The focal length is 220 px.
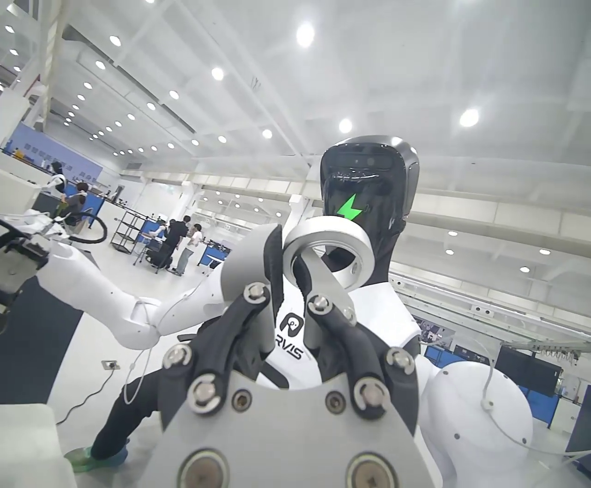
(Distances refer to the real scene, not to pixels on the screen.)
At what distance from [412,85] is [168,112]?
6.172 meters

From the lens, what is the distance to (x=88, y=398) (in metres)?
1.320

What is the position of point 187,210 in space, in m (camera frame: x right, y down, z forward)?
(-3.452, -1.264, 7.521)

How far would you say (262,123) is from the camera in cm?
537.8

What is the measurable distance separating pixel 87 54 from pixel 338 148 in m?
8.407

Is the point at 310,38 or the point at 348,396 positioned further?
the point at 310,38

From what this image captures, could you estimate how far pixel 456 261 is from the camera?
18.894 ft

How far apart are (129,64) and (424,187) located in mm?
7601

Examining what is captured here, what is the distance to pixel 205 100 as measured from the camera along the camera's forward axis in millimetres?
5332

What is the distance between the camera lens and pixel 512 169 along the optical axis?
3.757 meters

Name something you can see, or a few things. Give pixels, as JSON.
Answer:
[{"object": "metal ring", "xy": [333, 226]}]

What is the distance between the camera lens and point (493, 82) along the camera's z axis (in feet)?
9.155

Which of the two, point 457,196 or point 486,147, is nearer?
point 486,147

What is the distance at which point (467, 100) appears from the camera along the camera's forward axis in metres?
3.153

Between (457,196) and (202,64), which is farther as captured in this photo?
(457,196)

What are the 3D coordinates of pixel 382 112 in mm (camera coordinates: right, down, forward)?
(1730, -2427, 3907)

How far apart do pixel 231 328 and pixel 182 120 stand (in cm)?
782.1

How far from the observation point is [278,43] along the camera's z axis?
3.458 m
